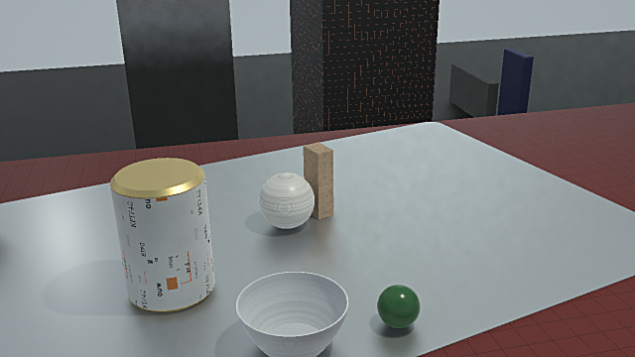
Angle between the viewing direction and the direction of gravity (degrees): 66
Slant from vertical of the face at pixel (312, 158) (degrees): 1
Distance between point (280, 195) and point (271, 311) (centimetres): 14.8
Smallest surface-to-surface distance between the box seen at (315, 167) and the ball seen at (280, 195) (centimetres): 0.5
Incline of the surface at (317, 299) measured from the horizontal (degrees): 63
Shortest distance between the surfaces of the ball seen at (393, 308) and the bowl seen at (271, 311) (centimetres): 3.0
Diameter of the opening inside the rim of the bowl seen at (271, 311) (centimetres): 8.0
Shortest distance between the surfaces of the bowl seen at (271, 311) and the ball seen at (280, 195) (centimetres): 12.3
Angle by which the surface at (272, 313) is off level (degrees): 58
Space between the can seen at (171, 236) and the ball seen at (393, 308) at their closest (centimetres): 14.3
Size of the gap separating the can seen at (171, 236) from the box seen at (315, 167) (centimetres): 14.3
